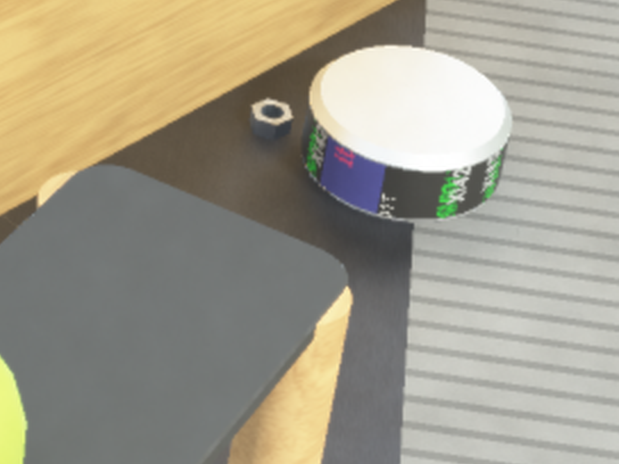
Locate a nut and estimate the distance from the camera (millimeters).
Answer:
[271, 119], 1073 millimeters

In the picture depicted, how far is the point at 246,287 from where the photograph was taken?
0.789 metres

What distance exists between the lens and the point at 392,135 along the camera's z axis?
103.0cm

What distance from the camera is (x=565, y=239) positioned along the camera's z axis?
3.445 feet

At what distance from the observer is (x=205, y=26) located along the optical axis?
3.476 ft

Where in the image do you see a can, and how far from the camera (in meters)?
(406,135), 1.032 meters

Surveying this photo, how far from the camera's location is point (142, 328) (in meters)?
0.767

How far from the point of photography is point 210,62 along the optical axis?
1077mm
